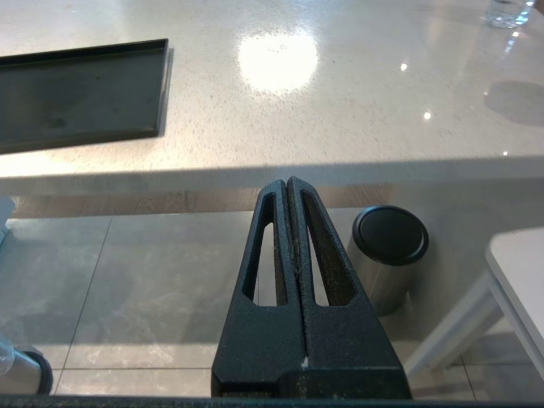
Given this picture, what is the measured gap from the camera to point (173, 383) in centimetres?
104.2

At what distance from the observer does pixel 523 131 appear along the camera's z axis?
467 mm

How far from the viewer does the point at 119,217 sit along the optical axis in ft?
4.715

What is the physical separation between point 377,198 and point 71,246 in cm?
121.1

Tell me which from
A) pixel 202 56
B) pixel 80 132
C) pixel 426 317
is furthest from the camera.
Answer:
pixel 426 317

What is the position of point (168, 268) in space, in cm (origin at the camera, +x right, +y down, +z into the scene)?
(-37.4, 23.5, 128.8)

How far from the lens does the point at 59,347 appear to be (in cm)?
111.0

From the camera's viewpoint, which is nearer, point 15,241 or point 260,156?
point 260,156

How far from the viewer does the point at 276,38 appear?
2.114 ft

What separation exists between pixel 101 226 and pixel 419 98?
4.193 feet

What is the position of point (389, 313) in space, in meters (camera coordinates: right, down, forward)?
(0.375, 0.351, 1.169)

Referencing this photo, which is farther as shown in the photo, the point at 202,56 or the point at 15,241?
the point at 15,241

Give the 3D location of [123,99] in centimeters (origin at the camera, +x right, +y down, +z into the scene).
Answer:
(-22.0, -15.5, 53.0)

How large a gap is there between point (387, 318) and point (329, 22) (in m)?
0.896

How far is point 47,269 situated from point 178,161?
113.9 cm

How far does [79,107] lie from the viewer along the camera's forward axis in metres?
0.521

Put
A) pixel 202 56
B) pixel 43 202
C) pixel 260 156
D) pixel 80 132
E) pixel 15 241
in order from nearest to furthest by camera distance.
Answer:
pixel 260 156, pixel 80 132, pixel 202 56, pixel 15 241, pixel 43 202

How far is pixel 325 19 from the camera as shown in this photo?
68.7 cm

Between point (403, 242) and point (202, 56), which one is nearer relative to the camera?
point (202, 56)

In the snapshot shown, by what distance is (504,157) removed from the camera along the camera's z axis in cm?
43.8

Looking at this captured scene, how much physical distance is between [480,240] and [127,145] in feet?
2.449

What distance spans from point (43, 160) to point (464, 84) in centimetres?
59.2

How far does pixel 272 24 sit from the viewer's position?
681 mm
